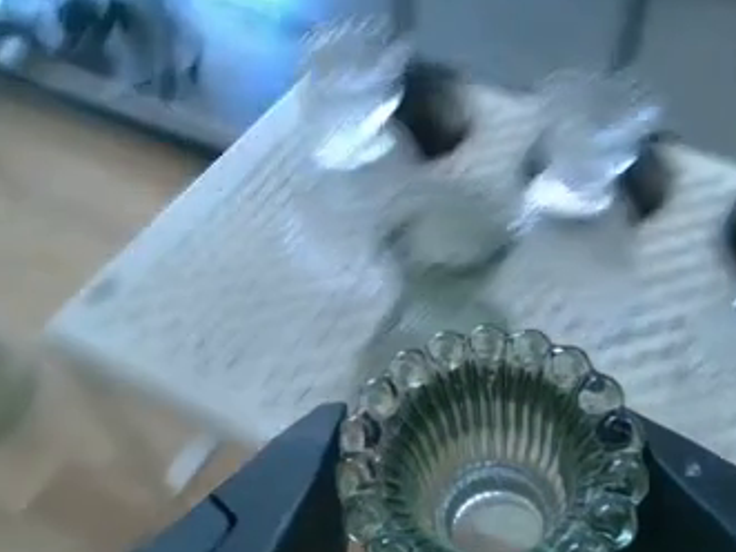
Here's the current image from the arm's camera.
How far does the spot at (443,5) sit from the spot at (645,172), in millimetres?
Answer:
Somewhere around 2237 mm.
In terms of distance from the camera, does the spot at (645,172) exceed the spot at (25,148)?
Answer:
No
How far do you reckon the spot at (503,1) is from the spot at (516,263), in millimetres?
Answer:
About 2331 mm, straight-line.
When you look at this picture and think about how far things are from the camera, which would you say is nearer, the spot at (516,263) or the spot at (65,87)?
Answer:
The closer one is the spot at (516,263).
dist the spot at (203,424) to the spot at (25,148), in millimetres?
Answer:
I get 449 mm.
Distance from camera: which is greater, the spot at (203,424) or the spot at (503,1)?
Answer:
I'd go with the spot at (503,1).
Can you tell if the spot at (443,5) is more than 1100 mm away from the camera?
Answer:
Yes
